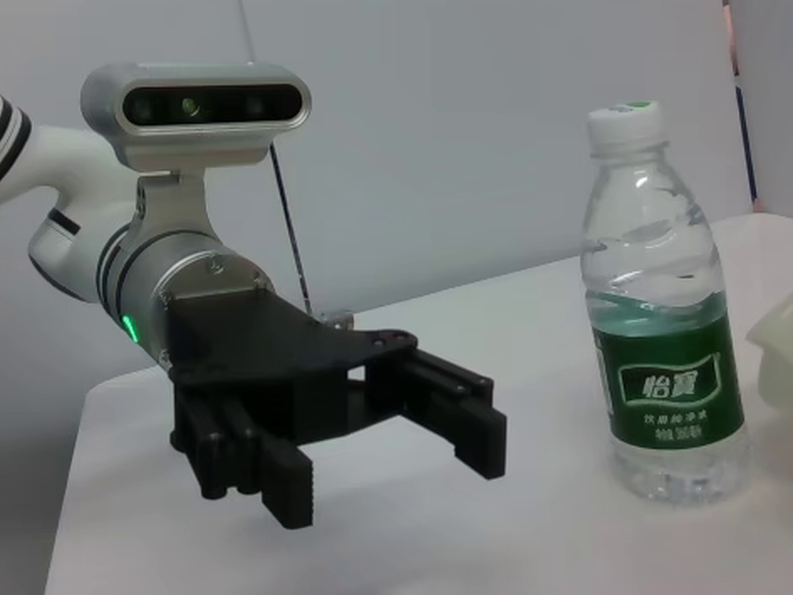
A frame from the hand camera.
Tip to tip, the bottle cap measures about 3 centimeters.
To grasp the green label, the gripper must open about 6 centimeters.
Edge to edge, the bottle cap spans 2 centimeters.
The green label appears at a camera distance of 44 centimeters.
